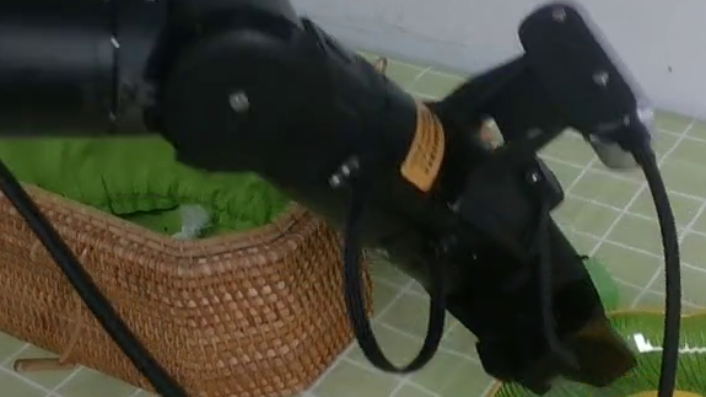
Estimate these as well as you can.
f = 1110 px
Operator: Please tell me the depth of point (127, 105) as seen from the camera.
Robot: Approximately 35.9 centimetres.
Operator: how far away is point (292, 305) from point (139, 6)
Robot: Approximately 31.6 centimetres.
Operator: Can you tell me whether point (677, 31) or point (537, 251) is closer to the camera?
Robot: Point (537, 251).
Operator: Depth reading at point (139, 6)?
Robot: Approximately 35.6 centimetres.
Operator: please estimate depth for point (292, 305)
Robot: Approximately 64.5 centimetres.
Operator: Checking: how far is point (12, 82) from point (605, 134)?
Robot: Approximately 21.9 centimetres.
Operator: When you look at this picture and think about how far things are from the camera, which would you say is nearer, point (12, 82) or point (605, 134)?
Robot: Point (12, 82).
